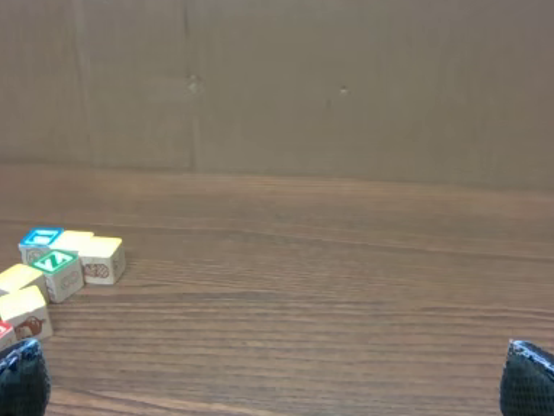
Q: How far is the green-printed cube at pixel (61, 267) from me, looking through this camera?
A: 39.2 centimeters
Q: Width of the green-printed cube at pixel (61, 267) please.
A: 3.0 centimeters
